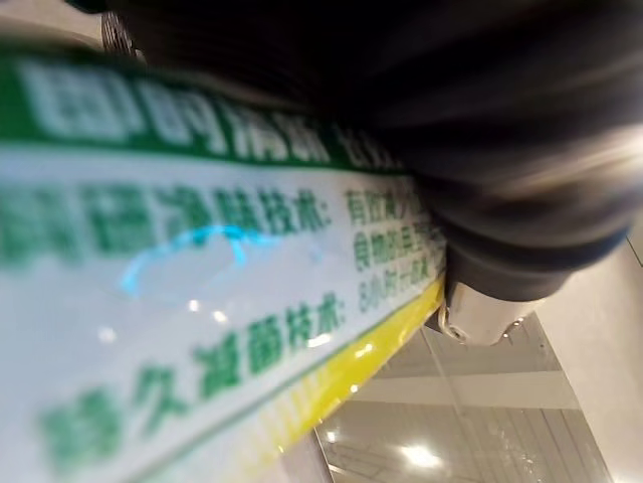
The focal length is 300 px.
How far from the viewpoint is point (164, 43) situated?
6.2 cm

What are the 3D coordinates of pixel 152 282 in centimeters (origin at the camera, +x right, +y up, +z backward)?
(-2.5, -0.4, -4.3)

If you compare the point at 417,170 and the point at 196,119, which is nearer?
the point at 196,119

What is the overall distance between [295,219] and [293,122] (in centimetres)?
1.9

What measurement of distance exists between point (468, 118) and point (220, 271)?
51mm

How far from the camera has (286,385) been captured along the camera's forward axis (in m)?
0.057

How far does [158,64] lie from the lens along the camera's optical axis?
64 mm

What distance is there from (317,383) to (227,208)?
1.57 inches

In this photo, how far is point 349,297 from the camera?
6.4 cm

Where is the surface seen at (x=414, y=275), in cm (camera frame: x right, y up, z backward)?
(2.2, -0.6, -7.9)

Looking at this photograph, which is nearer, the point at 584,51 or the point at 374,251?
the point at 584,51

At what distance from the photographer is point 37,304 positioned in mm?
36

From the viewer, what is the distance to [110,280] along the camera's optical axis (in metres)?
0.040

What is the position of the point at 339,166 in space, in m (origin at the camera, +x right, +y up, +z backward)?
(0.002, 0.017, -0.062)

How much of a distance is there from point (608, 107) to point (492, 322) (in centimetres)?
6.8

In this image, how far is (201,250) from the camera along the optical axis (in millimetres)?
46

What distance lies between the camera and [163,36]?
0.061 meters

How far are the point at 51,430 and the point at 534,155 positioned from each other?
0.083 metres

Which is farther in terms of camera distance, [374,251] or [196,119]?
[374,251]

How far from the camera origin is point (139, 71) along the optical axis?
0.148ft
